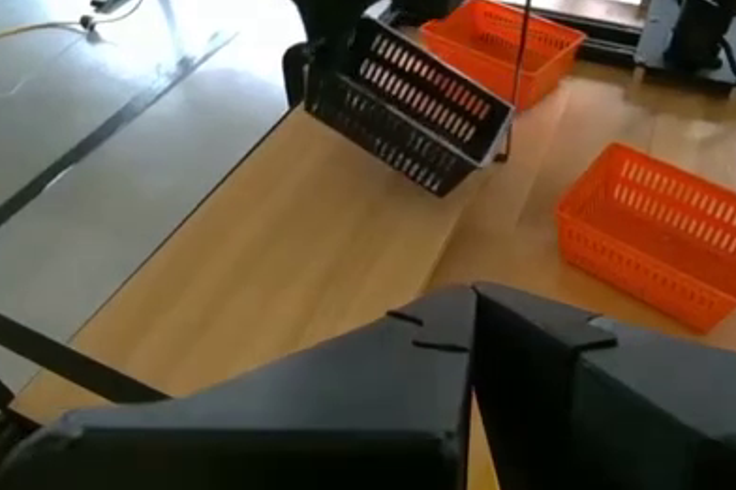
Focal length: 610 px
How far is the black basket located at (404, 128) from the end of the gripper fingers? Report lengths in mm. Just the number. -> 387
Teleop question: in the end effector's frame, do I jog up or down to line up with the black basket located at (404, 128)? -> down
